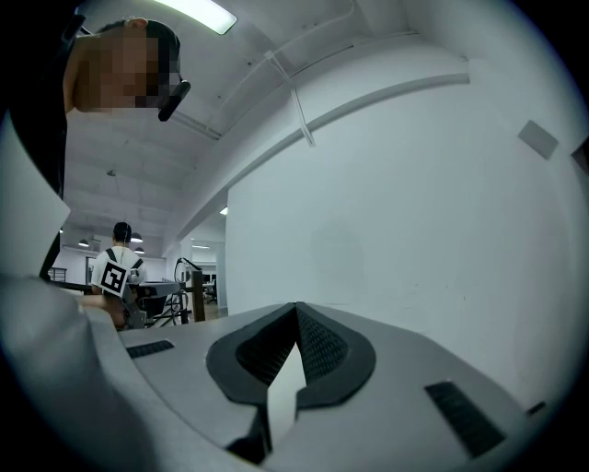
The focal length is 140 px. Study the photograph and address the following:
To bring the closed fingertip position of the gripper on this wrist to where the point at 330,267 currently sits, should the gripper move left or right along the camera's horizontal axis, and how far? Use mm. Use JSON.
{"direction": "right", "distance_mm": 177}

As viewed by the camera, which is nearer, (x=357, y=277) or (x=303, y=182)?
(x=357, y=277)

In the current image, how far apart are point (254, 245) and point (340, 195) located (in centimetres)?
69.6

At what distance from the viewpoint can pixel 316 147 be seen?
0.81m

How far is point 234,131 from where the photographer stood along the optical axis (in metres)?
1.65

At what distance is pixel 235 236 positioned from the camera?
3.947ft

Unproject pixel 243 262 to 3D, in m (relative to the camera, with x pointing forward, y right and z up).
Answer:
(1.073, -0.426, -0.227)

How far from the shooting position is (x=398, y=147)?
52.2cm

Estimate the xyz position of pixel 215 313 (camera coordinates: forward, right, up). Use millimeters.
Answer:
(3736, -2573, -2556)

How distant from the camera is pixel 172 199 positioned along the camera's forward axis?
149.62 inches

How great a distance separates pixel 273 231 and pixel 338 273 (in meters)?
0.49

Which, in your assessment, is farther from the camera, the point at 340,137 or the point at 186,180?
the point at 186,180

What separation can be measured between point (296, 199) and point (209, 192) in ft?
5.05

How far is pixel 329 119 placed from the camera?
0.77 m

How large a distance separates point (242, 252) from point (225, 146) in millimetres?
1728

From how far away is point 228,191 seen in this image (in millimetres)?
1438

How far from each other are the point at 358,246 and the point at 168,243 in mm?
5922

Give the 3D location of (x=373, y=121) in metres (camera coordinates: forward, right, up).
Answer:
(0.603, 0.444, 0.650)

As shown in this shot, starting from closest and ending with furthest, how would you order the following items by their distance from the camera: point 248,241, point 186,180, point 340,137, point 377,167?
point 377,167 → point 340,137 → point 248,241 → point 186,180

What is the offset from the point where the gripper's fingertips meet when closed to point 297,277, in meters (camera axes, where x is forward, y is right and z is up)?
(0.647, 0.017, -0.191)

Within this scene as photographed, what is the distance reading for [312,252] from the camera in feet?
2.38

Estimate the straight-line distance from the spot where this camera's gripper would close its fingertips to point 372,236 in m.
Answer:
0.57

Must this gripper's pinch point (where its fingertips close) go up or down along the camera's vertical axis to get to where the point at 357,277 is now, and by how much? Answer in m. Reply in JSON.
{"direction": "down", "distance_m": 0.137}

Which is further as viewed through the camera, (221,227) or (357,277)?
(221,227)

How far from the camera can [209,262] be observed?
4550 mm

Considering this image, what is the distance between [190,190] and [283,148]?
9.077 ft

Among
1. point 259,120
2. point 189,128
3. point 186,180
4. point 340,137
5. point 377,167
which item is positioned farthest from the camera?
point 186,180
